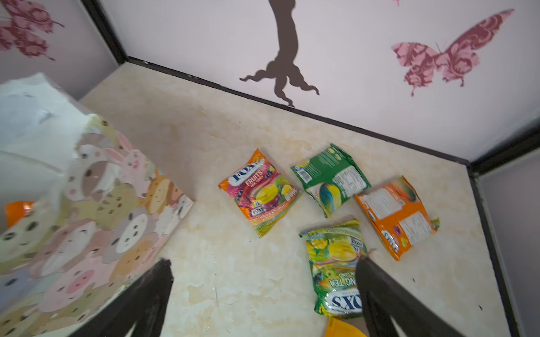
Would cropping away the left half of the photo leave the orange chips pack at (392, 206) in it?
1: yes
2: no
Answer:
1
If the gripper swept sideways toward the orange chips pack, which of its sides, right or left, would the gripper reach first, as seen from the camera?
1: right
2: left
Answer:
2
